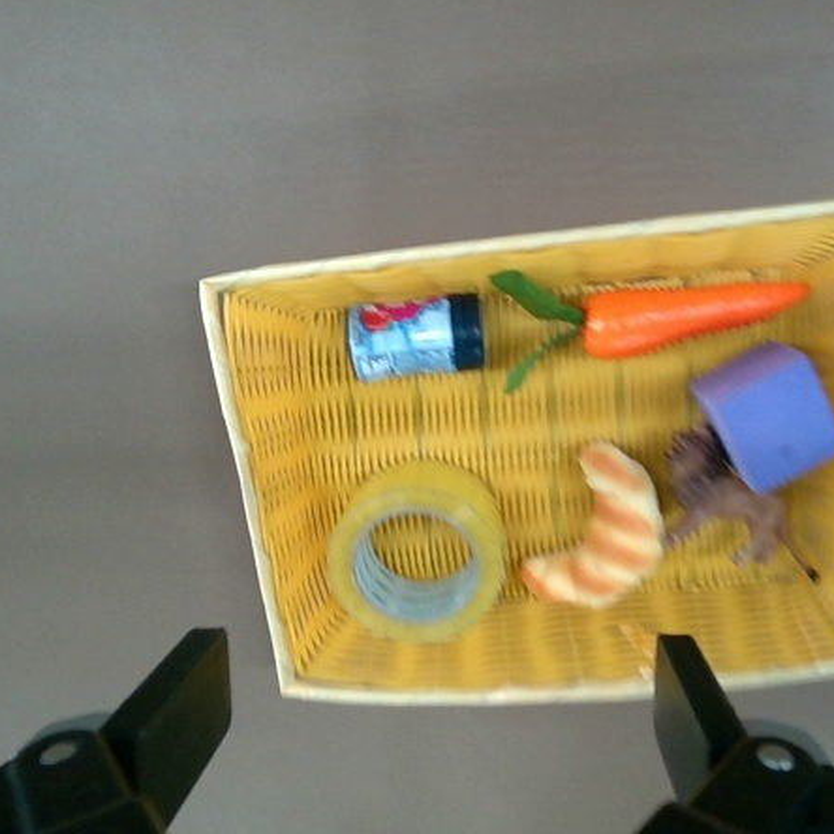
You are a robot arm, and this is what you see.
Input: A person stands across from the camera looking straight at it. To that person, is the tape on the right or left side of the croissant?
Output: right
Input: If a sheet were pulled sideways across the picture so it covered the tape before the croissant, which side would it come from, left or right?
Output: left
